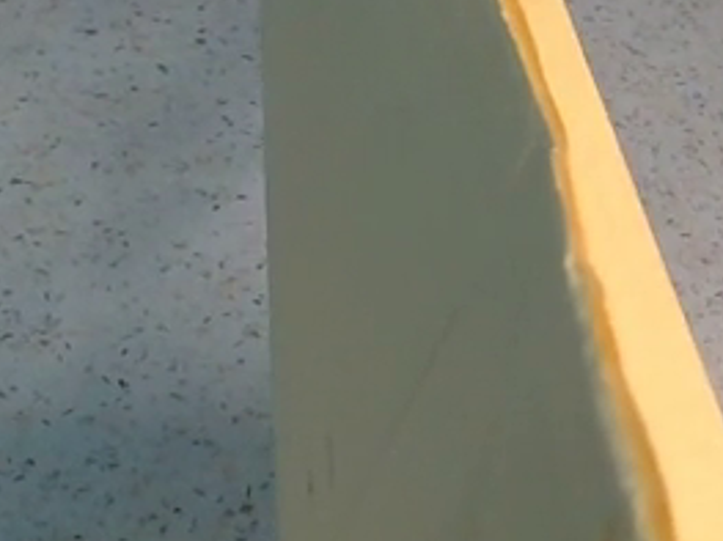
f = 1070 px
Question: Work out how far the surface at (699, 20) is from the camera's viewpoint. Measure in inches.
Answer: 17.0 inches

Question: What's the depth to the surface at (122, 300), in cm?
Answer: 30.8 centimeters

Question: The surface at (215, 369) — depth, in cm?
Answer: 29.2 centimeters

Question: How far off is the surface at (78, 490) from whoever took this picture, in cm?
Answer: 26.3 centimeters

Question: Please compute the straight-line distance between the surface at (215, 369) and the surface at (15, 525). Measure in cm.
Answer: 6.3 centimeters

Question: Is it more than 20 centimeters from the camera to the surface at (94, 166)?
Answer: yes

